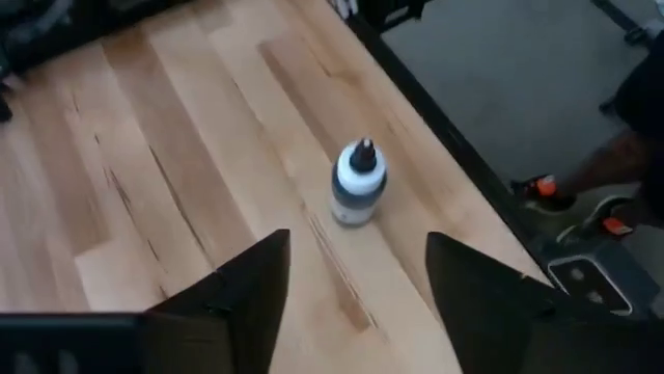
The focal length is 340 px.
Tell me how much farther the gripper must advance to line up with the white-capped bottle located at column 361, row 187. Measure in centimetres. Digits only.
8.5
